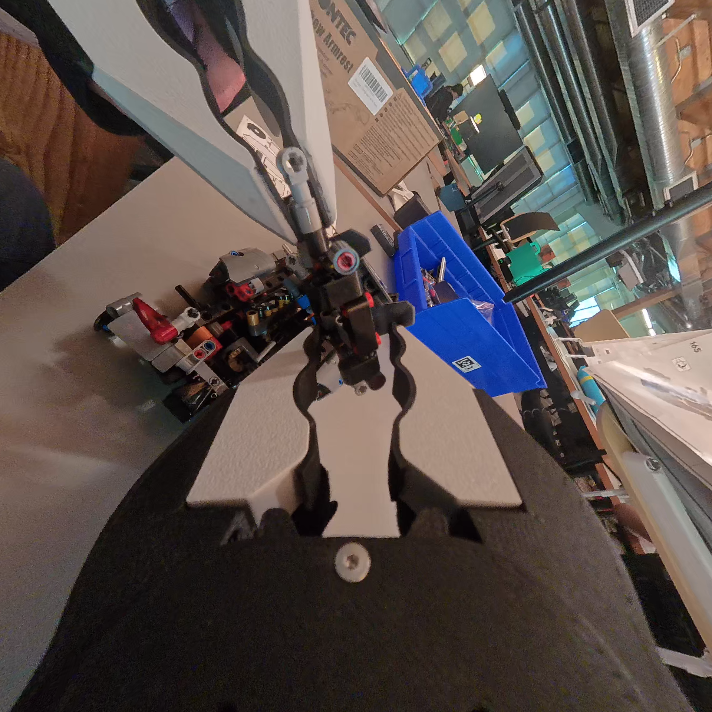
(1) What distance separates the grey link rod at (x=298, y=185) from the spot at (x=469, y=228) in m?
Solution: 2.66 m
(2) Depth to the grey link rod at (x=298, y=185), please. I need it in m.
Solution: 0.09 m
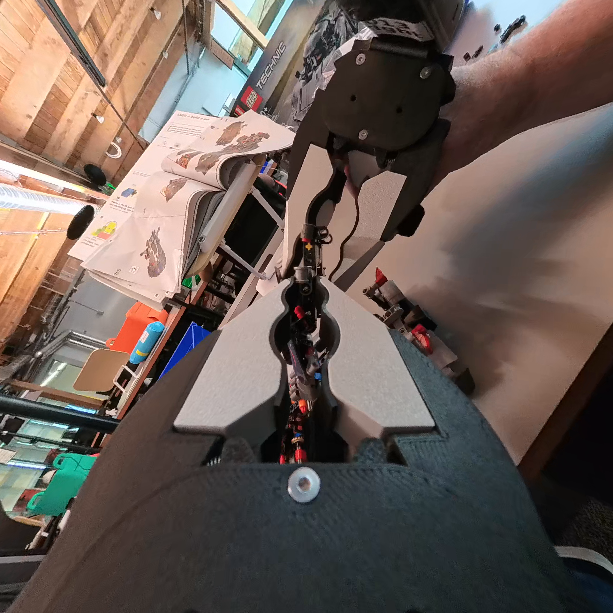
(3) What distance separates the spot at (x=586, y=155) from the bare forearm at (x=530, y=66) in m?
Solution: 0.08 m
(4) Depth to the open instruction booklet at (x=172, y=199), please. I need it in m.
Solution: 0.46 m
